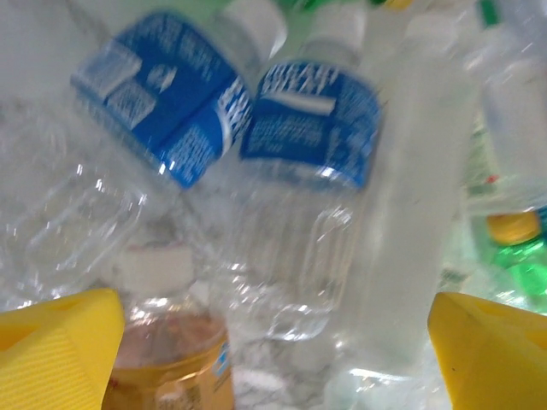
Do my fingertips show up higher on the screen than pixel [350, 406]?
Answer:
yes
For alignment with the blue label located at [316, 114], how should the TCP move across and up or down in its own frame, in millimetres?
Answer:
right: 17 millimetres, then up: 35 millimetres
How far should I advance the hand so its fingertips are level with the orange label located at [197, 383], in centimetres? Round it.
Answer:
approx. 1 centimetre
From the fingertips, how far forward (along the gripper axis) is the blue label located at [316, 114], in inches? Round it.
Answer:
approx. 3 inches
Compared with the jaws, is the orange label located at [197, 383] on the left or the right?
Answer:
left
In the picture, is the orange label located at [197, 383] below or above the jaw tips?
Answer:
below
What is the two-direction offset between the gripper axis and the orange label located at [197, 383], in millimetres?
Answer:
left: 31 millimetres, then down: 56 millimetres
